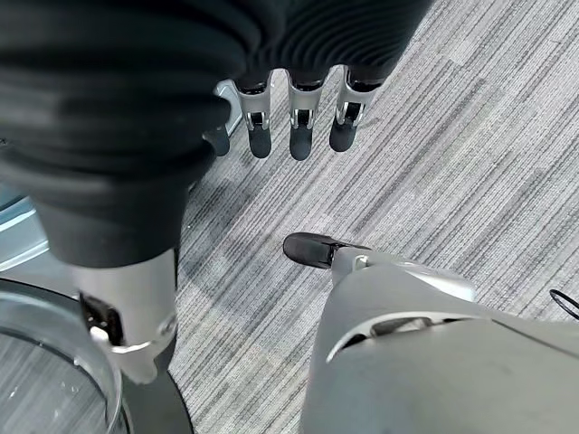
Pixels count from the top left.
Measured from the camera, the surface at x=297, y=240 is 577 mm away.
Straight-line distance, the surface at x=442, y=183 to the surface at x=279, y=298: 400 mm.
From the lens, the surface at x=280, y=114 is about 609 mm away.
